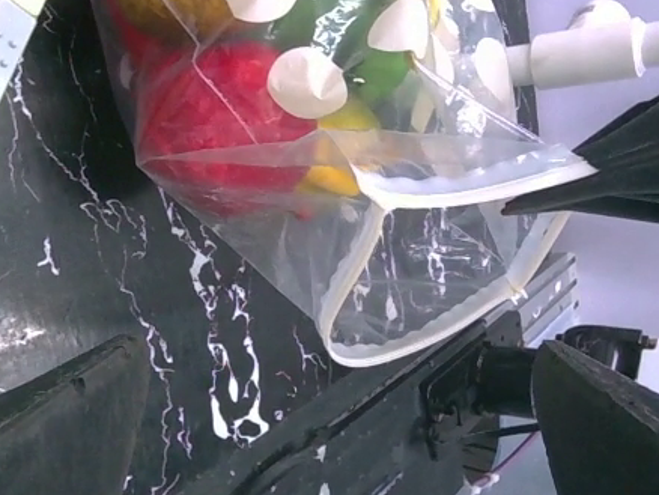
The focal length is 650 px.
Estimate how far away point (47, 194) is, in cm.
27.1
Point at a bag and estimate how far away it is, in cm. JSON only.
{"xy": [300, 24], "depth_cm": 22.4}
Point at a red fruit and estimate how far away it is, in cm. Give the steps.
Location: (206, 107)
Endpoints: (224, 44), (224, 214)
Span in the image = 214 - 44 = 170 px
Real span ≈ 6.7 cm
Depth = focal length · real span / span in the image = 650 · 6.7 / 170 = 25.6 cm
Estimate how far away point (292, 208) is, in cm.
24.7
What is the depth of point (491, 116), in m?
0.22
